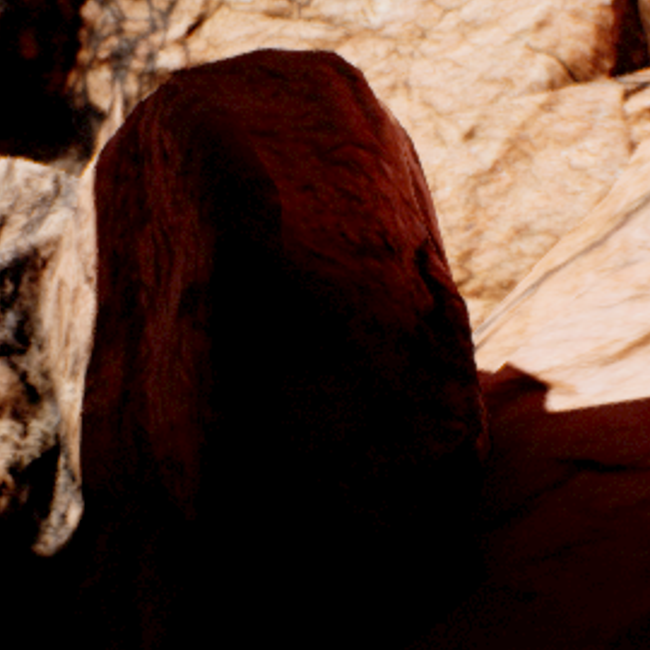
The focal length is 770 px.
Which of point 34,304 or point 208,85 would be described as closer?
point 208,85

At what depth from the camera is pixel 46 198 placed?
7812mm

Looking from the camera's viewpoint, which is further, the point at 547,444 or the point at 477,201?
the point at 477,201

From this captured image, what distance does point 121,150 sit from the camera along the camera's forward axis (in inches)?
229

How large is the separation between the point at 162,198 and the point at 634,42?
45.0 ft

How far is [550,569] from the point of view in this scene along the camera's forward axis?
4205mm

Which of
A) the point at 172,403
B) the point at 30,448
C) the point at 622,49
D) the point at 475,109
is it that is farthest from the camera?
the point at 622,49

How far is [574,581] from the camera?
13.2 feet

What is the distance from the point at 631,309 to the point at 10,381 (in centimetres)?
585

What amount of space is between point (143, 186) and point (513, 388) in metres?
3.66

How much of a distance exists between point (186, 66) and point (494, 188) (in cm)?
755

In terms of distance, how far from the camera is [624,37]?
1545 centimetres

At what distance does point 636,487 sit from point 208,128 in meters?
3.27

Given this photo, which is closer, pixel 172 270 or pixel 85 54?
pixel 172 270

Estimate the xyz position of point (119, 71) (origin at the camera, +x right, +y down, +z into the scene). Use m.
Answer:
(-4.28, -5.18, 16.80)

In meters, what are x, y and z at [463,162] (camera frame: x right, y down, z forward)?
(2.26, -2.57, 12.96)

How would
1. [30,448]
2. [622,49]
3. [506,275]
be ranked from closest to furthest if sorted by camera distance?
[30,448] < [506,275] < [622,49]

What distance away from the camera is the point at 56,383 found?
6.64m

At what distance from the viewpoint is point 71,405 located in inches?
246

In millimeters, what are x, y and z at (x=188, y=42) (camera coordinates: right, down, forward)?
(-2878, -5885, 17185)

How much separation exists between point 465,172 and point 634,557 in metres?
9.54

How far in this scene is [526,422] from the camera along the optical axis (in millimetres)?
6159

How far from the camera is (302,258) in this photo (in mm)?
3813
